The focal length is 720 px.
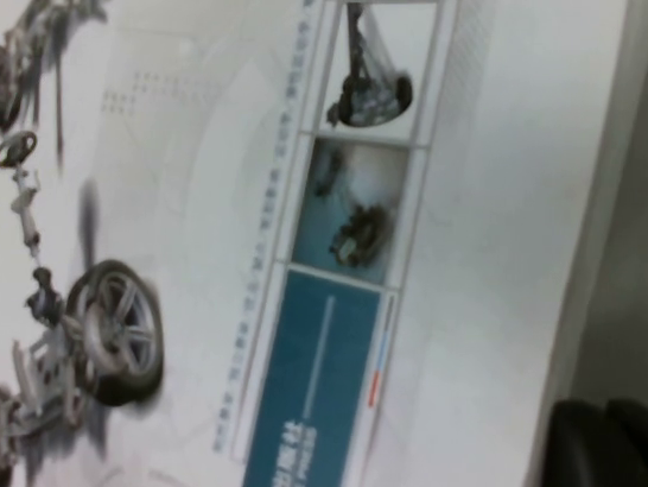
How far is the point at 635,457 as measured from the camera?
0.309 feet

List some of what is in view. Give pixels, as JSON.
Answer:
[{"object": "cover", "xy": [233, 197]}]

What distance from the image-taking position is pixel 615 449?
0.315 feet

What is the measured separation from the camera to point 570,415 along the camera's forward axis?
108 mm

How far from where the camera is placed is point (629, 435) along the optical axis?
0.101 m

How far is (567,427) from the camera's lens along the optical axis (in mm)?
105
